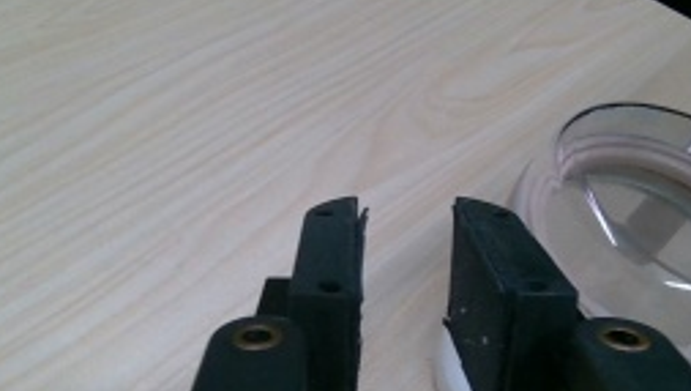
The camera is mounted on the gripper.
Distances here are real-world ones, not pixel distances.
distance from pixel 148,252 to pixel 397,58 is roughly 18.2 cm
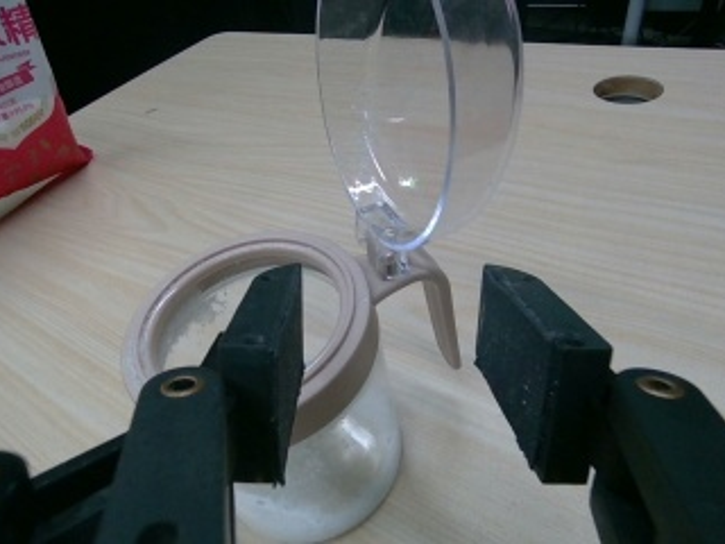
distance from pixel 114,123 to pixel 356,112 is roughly 45.7 cm
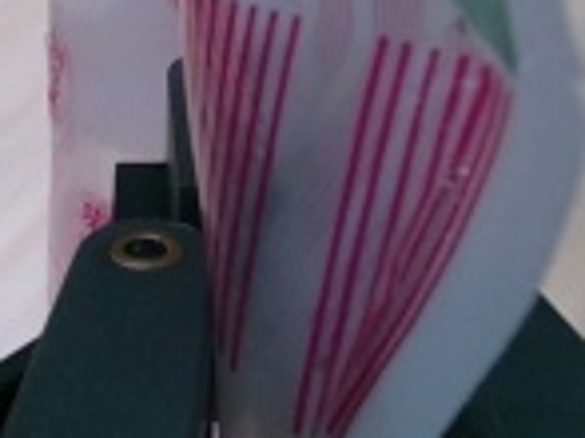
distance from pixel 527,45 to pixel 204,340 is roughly 3.2 cm
